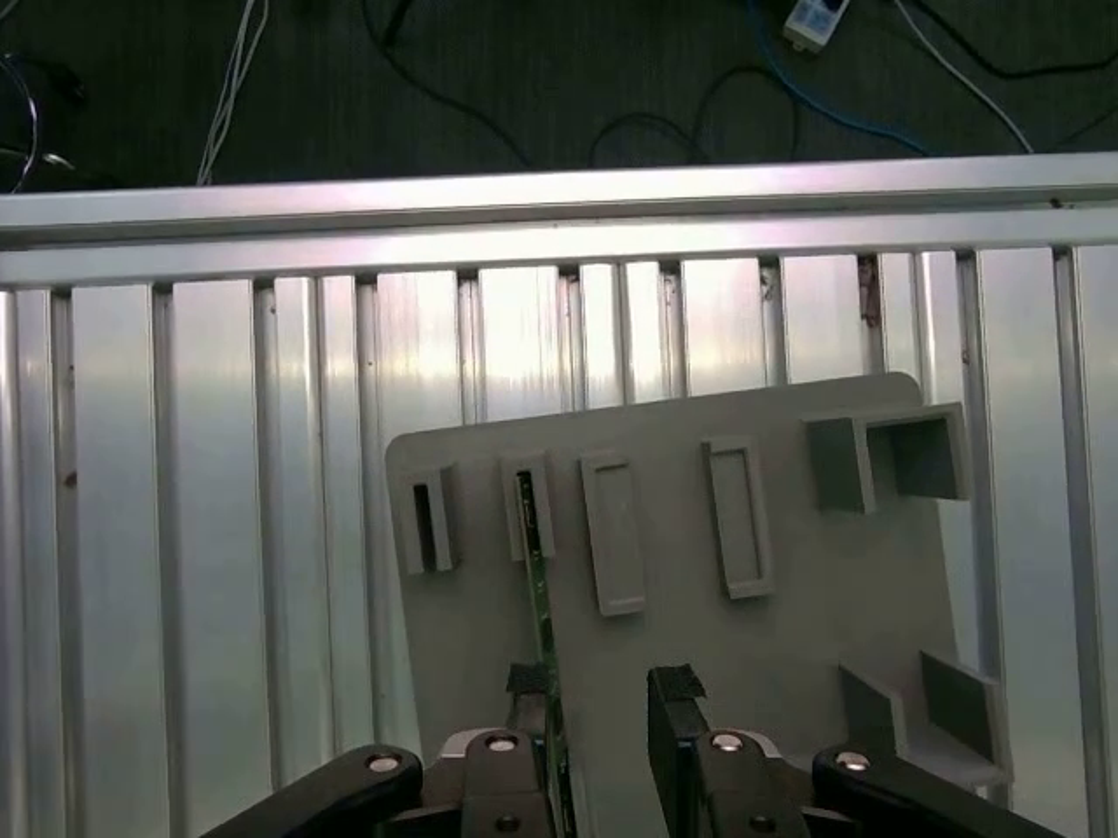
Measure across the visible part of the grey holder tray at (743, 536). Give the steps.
Physical span ≈ 20.5 cm
Edge pixels: (411, 649), (945, 582)
Span in pixels = √((945 − 411)² + (649 − 582)²) = 538 px
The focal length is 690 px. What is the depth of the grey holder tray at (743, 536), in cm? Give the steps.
Depth = focal length × physical span / span in pixels = 690 × 20.5 / 538 = 26.3 cm
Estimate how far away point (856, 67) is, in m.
1.124
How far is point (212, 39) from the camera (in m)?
1.126
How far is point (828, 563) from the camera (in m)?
0.262
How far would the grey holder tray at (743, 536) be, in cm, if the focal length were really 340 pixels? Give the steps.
Depth = focal length × physical span / span in pixels = 340 × 20.5 / 538 = 13.0 cm
